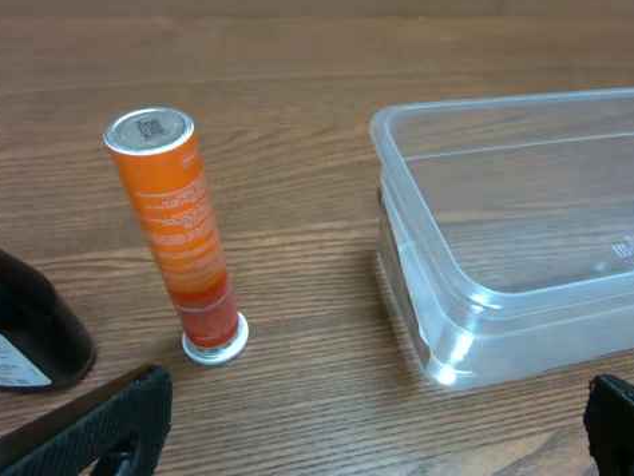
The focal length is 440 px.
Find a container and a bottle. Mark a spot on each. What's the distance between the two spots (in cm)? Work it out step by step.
Container: at (594, 210), depth ≈ 34.3 cm
Bottle: at (20, 344), depth ≈ 18.0 cm
Difference in the image plane ≈ 32.7 cm
Depth difference = 34.3 - 18.0 = 16.3 cm
Total distance = sqrt(difference in the image plane^2 + depth difference^2) = sqrt(32.7^2 + 16.3^2) = 36.5 cm
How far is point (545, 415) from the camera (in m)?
0.228
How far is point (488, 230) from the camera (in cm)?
31.6
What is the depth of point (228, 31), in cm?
49.6
